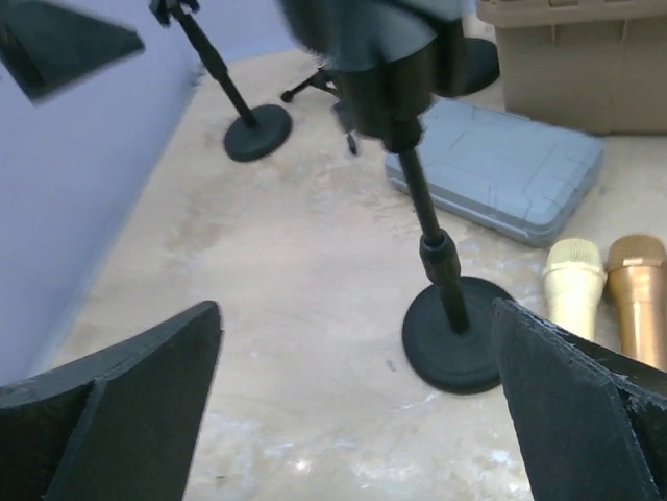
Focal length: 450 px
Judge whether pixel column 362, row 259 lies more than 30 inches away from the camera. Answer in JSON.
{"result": false}
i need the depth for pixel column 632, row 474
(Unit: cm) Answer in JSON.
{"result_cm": 7.2}
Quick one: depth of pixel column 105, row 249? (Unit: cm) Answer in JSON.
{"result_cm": 69.4}
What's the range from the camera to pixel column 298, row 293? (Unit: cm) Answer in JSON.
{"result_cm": 49.9}
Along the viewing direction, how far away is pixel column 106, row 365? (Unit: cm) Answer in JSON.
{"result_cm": 9.2}
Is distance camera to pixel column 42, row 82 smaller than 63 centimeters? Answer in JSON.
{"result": true}
